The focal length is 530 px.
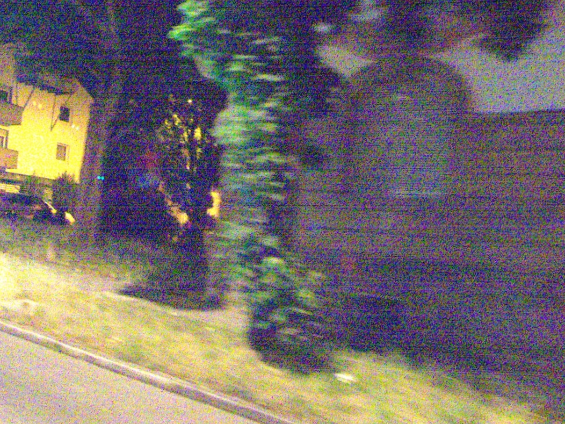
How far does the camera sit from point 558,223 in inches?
271

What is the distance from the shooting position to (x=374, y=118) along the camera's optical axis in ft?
26.5

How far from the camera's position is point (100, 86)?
13377 mm

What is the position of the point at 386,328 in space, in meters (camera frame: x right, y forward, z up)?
(1.42, 7.58, -1.56)

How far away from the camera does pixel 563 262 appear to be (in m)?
6.81

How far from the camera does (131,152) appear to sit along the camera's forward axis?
77.2 feet

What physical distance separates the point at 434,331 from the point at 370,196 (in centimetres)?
197

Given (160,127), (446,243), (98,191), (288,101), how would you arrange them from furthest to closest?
(160,127) > (98,191) > (446,243) > (288,101)

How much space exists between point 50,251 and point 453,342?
27.4ft

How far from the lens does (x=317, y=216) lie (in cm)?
815

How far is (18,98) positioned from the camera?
32.7 m

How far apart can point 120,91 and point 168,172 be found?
455 inches

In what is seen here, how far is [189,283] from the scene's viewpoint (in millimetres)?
10174

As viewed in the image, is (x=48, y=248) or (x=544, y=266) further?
(x=48, y=248)

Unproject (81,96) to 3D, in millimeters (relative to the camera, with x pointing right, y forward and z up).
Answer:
(-14779, 37693, 8187)

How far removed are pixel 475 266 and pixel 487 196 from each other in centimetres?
88

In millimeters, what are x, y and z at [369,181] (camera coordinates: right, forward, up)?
(1270, 8055, 435)

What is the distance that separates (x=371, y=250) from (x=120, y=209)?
1578cm

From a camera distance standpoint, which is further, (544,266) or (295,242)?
(544,266)

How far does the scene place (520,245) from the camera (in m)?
7.05

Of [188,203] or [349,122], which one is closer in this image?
[349,122]

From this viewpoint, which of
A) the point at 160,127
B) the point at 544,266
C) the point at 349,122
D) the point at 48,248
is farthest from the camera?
the point at 160,127

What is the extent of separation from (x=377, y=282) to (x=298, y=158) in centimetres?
282
